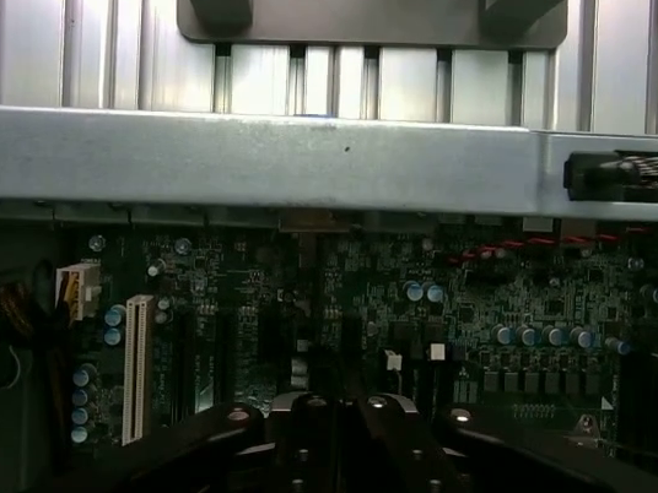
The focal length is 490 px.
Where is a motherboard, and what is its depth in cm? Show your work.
Pixel: (513, 317)
Edges: (72, 337), (655, 334)
Size in pixels = sqrt((655 - 72)**2 + (337 - 334)**2) = 583 px
Real size ~ 29.4 cm
Depth = focal length * real size / size in pixels = 490 * 29.4 / 583 = 24.7 cm
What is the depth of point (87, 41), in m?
0.255
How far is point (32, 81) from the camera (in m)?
0.253
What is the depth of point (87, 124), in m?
0.087
